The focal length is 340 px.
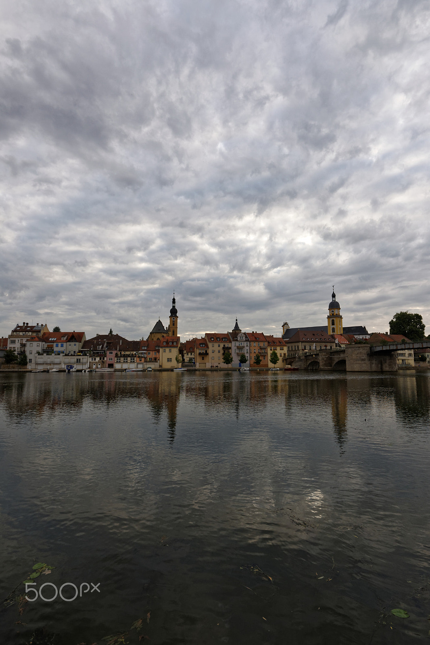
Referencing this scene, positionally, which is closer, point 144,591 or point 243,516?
point 144,591

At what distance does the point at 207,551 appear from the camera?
845 cm

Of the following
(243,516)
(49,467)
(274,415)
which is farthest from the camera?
(274,415)

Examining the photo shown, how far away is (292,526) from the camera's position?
9.59 m

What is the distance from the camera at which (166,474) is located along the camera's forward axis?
13828 millimetres

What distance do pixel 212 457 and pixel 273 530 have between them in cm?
697

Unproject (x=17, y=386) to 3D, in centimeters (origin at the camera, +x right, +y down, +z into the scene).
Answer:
(-3407, 1110, 5781)

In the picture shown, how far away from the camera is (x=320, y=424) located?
2391 cm

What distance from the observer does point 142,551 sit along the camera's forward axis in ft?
27.8

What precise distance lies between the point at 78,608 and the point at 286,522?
5.81 meters

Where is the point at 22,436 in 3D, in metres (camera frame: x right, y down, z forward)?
(-11.71, 6.94, 20.42)

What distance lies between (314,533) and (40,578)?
6.87 meters

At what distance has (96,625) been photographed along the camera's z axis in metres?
6.13

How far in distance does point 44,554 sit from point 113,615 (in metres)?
3.06

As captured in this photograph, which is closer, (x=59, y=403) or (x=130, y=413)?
(x=130, y=413)

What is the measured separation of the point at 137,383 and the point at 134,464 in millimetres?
52436

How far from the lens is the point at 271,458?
1592 centimetres

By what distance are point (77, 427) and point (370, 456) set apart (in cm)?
1852

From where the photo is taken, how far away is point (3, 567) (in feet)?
25.5

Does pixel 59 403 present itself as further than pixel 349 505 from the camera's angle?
Yes

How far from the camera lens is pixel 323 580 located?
7.27 metres

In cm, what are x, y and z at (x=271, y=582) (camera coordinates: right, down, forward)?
(122, 562, 724)

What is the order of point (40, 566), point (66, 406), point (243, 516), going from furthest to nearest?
point (66, 406)
point (243, 516)
point (40, 566)
